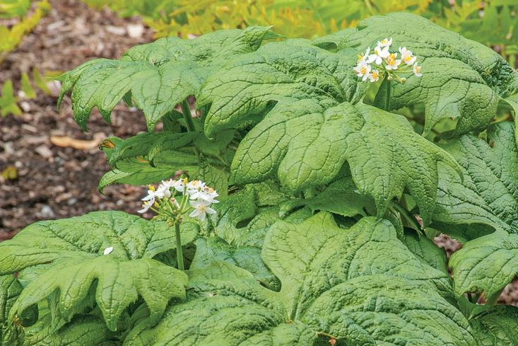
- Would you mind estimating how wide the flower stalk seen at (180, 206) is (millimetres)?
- It's about 59 millimetres across.
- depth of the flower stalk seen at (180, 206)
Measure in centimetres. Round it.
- Close to 103 centimetres.
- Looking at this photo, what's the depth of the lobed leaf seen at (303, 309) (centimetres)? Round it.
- Somewhere near 101 centimetres.
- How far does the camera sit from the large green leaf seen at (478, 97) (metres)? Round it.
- Roughly 1.15 metres from the viewpoint.
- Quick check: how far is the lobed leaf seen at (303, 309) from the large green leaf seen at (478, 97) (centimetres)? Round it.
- My estimate is 30 centimetres.
